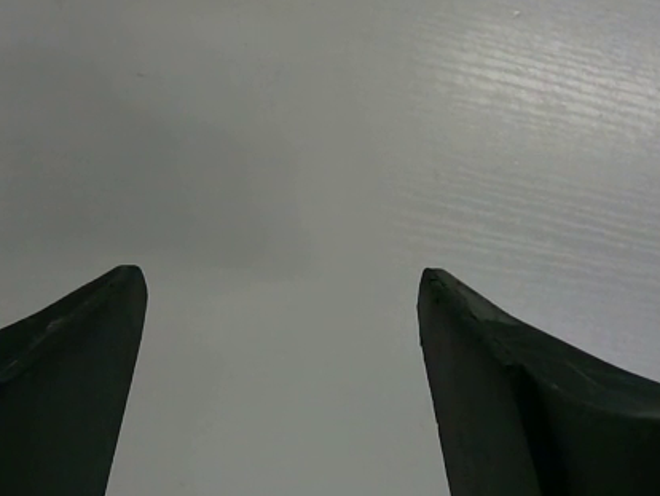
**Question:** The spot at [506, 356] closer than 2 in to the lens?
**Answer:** no

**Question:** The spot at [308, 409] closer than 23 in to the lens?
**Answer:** yes

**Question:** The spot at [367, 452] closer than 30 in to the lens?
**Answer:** yes

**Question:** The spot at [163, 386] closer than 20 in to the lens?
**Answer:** yes

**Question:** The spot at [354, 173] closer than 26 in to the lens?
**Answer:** yes

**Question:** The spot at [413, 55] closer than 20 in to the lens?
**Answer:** yes

